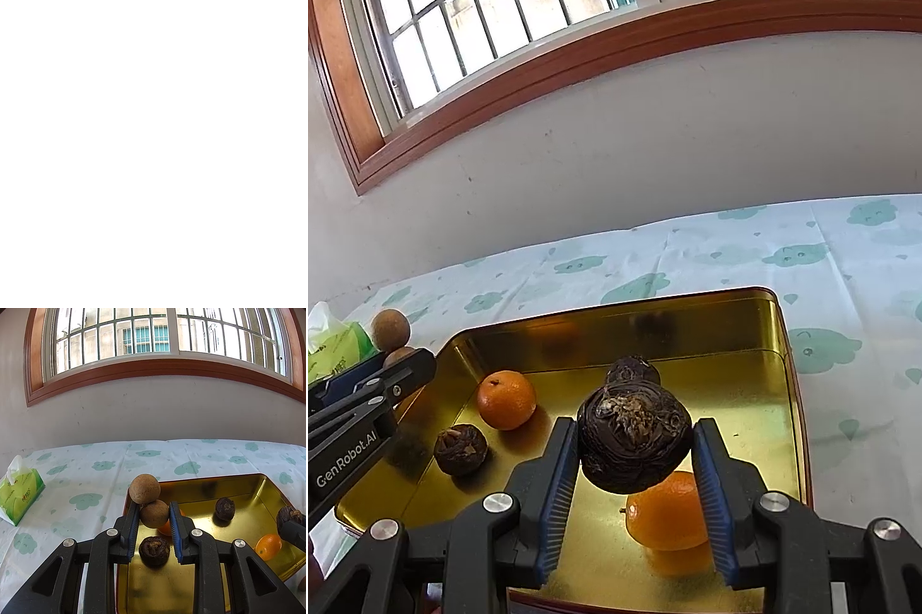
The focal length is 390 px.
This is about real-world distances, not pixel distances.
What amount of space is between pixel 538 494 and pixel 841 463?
0.494ft

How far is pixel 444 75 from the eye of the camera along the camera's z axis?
2.668 feet

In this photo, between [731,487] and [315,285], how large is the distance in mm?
1559

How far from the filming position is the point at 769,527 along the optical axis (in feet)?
0.217

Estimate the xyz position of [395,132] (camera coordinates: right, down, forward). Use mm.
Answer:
(-563, -451, 807)

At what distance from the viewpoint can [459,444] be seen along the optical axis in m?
0.223

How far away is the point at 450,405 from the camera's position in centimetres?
27.5

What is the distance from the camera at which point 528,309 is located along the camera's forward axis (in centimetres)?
41.1

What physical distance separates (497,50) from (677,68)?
0.525 meters

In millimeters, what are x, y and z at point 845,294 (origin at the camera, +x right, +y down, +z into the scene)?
(175, -12, 261)

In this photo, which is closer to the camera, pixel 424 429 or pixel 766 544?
pixel 766 544

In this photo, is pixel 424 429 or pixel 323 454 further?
pixel 424 429

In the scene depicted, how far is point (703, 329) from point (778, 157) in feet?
1.314

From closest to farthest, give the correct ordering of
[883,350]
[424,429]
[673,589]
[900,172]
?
[673,589] → [883,350] → [424,429] → [900,172]

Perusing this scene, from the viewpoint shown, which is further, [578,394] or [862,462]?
[578,394]

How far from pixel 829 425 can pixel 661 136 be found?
0.496 meters

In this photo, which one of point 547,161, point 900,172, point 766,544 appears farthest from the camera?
point 547,161

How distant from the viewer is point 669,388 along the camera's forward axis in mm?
240

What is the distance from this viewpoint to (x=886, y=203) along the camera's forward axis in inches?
14.35

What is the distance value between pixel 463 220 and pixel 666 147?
444 mm

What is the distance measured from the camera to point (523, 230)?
724 millimetres

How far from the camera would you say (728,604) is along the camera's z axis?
0.119m

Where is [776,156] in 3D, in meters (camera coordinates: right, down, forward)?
(0.234, -0.225, 0.508)
